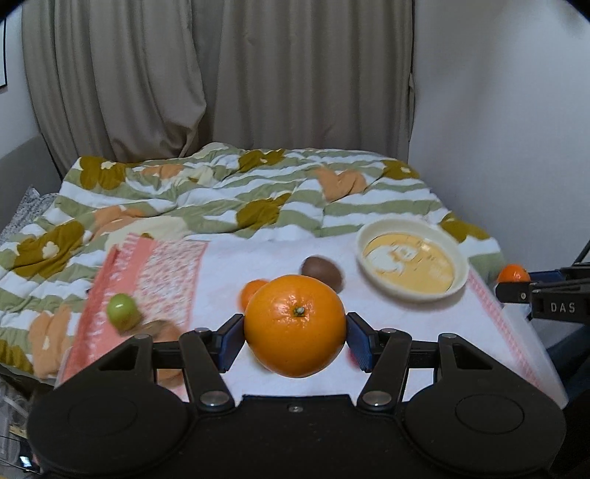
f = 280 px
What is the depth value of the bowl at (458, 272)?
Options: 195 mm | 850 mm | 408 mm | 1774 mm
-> 408 mm
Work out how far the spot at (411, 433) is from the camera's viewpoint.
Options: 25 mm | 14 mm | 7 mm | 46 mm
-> 46 mm
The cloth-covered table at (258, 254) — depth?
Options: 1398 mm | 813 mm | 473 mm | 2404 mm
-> 473 mm
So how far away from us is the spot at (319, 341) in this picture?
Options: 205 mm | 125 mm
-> 125 mm
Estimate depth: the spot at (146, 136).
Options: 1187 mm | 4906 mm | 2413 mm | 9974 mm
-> 1187 mm
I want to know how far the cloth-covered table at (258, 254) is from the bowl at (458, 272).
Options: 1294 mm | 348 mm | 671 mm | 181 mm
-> 348 mm
